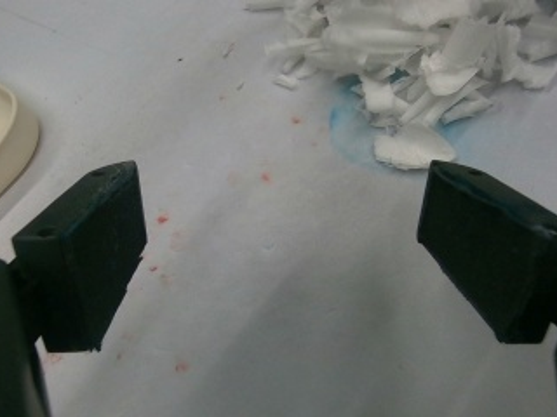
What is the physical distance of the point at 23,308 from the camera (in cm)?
6.4

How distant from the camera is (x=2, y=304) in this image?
60 millimetres

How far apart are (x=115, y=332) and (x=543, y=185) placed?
15.3 centimetres

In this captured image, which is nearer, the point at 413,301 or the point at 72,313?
the point at 72,313

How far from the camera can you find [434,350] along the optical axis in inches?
4.26

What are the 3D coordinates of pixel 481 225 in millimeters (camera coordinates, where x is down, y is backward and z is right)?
(3, -80, 42)

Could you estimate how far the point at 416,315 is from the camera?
0.114m

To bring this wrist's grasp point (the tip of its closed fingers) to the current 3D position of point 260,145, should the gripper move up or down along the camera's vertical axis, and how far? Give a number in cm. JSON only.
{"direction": "up", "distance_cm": 2.2}

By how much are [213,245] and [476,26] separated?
0.409 ft

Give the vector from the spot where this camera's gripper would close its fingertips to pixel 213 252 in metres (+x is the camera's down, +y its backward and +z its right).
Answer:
(0.021, -0.032, -0.025)

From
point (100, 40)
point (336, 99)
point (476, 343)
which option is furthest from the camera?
point (100, 40)

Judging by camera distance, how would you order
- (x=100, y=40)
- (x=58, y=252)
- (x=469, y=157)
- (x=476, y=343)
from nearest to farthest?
(x=58, y=252) → (x=476, y=343) → (x=469, y=157) → (x=100, y=40)

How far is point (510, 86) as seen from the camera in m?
0.143

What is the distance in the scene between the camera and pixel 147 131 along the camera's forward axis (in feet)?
0.591

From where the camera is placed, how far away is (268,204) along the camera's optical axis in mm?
144

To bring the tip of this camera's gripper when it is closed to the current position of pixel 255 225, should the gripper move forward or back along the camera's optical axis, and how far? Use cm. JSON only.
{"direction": "forward", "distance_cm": 3.3}

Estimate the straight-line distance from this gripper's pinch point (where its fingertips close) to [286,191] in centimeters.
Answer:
3.7

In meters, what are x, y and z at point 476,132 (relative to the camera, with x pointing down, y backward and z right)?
(-0.027, -0.137, 0.070)

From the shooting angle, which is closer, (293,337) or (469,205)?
(469,205)

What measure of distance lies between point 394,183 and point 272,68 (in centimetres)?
8.4

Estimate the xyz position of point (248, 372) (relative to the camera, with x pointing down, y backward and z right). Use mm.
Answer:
(51, -117, -10)

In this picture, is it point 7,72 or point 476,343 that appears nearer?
point 476,343

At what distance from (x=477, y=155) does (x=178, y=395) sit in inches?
5.05

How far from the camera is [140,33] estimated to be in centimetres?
22.3

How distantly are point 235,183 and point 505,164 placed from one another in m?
0.096

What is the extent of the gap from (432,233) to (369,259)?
0.033 meters

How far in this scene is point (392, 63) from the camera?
0.147 m
